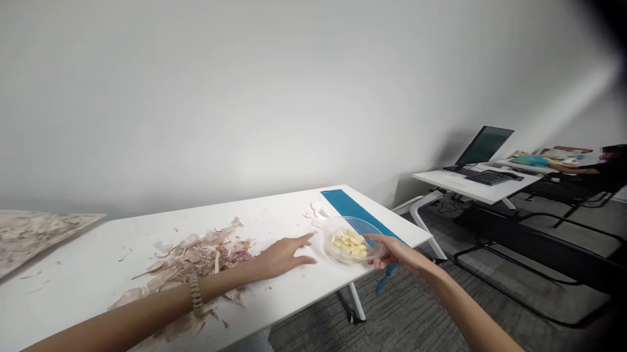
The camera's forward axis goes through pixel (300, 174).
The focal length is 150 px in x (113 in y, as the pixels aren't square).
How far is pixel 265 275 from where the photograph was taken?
0.802 ft

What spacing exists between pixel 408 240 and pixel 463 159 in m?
1.123

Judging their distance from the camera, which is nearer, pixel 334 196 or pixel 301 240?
pixel 301 240

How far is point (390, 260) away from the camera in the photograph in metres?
0.330

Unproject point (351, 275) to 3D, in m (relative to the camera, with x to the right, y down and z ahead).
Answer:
(0.106, 0.279, 0.322)

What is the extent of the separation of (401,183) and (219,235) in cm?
135.1

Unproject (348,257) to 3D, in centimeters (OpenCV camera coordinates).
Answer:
(10.2, 23.8, 33.4)

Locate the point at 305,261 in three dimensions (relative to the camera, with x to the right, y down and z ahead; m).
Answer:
(0.008, 0.212, 0.285)

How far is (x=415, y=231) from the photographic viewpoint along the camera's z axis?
47.6 cm

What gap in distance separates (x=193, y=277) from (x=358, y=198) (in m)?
0.577

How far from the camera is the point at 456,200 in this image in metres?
1.035

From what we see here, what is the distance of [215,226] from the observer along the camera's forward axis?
1.396 feet

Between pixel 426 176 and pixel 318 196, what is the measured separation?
935 millimetres

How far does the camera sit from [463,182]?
97.7 centimetres

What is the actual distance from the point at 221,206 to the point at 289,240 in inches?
12.55

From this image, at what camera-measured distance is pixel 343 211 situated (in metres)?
0.548

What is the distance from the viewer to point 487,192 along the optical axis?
851 millimetres

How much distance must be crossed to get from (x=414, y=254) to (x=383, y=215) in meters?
0.276

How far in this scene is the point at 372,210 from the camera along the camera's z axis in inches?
22.34
